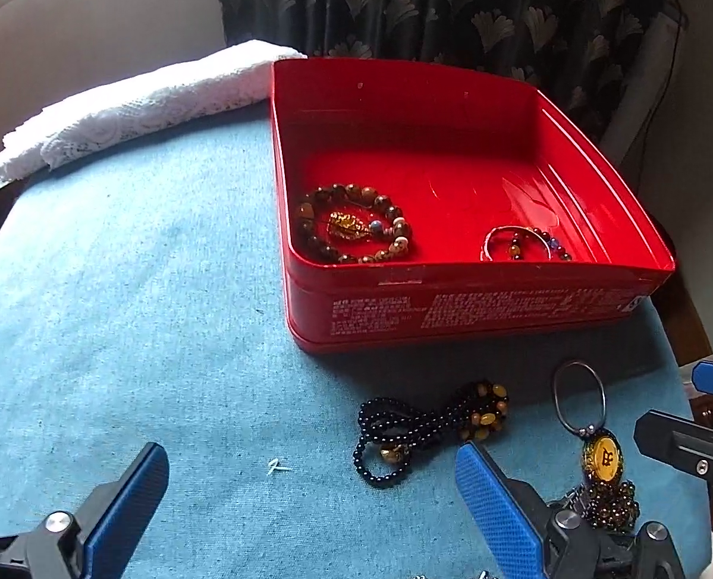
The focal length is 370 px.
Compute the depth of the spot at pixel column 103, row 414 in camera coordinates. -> 144 millimetres
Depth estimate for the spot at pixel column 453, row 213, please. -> 255 millimetres
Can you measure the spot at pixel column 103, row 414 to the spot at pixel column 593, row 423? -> 275 millimetres
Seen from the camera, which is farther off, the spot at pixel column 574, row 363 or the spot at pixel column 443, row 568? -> The spot at pixel column 574, row 363
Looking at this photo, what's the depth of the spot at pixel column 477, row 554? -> 129 millimetres
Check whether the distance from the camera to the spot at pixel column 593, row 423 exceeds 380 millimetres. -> No
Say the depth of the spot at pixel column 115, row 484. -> 66 millimetres
